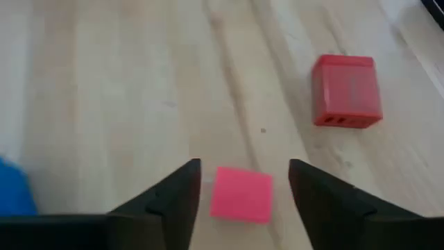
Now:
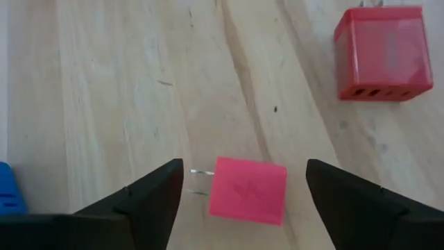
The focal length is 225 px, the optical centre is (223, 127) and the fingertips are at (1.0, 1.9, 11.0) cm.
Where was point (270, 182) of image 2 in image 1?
[260, 188]
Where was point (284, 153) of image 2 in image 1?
[271, 166]
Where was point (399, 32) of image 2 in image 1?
[358, 75]
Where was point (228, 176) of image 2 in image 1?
[227, 182]
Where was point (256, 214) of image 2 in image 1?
[249, 214]
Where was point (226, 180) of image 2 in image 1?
[226, 186]
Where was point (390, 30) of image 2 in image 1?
[351, 73]
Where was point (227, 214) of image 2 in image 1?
[227, 214]
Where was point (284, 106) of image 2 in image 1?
[270, 128]
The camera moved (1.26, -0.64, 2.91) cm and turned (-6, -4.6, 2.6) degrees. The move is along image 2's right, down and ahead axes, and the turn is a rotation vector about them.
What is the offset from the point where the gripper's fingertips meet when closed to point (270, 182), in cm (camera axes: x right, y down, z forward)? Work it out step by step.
Same point in image 1: (260, 188)
Lens distortion: small
With the camera's turn undone = (260, 188) rotated by (6, 4.6, -2.6) degrees = (280, 162)
Shift in y = 162 - 182 = -20 px
Pixels from centre = 162 - 127 = 35 px
Depth = (focal length · move down - pixels from centre · move ahead) / shift = (225 · (-0.64) - 35 · 2.91) / (-20) = (-144 - 101.85) / (-20) = -245.85 / (-20) = 12.3 cm
Right of the camera = (x - centre x) · depth / focal length = (270 - 223) · 12.3 / 225 = 2.6 cm
Down from the camera = (y - centre y) · depth / focal length = (182 - 127) · 12.3 / 225 = 3.0 cm
From the fingertips = (right, down, depth) - fingertips = (2.6, 3.0, 12.3) - (1.0, 1.9, 11.0) = (1.6, 1.1, 1.3) cm
Between the fingers? maybe
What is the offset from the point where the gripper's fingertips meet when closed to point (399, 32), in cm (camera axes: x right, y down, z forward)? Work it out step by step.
Same point in image 1: (358, 75)
Lens distortion: small
With the camera's turn undone = (358, 75) rotated by (6, 4.6, -2.6) degrees = (386, 39)
Shift in x = 386 - 399 = -13 px
Pixels from centre = 386 - 223 = 163 px
Depth = (focal length · move right - pixels from centre · move ahead) / shift = (225 · 1.26 - 163 · 2.91) / (-13) = (283.5 - 474.33) / (-13) = -190.83 / (-13) = 14.7 cm
Right of the camera ≈ 11.6 cm
Down from the camera ≈ -6.3 cm
From the fingertips = (right, down, depth) - fingertips = (11.6, -6.3, 14.7) - (1.0, 1.9, 11.0) = (10.6, -8.2, 3.7) cm
Between the fingers? no
